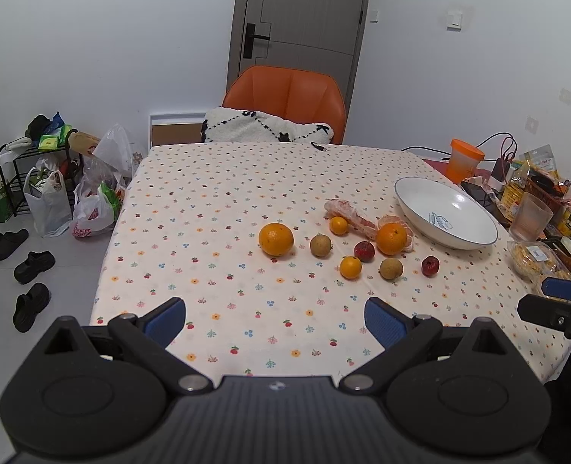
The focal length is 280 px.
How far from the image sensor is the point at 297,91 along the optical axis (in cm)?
102.0

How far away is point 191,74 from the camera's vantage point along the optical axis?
1464 millimetres

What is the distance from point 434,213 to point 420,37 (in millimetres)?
1268

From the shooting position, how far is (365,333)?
25.2 centimetres

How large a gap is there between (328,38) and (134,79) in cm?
126.8

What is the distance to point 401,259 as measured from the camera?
352 mm

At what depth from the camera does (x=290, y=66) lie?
63.10 inches

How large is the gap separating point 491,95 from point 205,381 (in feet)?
4.293

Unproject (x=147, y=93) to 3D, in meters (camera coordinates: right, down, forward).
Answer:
(-0.847, -0.858, 1.434)

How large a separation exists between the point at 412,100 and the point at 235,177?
1.285 meters

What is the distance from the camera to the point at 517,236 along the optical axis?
17.73 inches

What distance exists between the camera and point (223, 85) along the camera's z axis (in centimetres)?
156.9

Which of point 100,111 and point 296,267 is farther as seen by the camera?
point 100,111

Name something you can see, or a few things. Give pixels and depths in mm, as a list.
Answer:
- table (211, 192): 420 mm

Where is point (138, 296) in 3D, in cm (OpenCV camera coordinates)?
(-14.5, 6.3, 24.6)

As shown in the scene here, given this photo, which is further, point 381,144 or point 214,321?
point 381,144

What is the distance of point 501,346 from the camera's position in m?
0.066

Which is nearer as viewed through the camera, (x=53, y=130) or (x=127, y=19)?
(x=127, y=19)
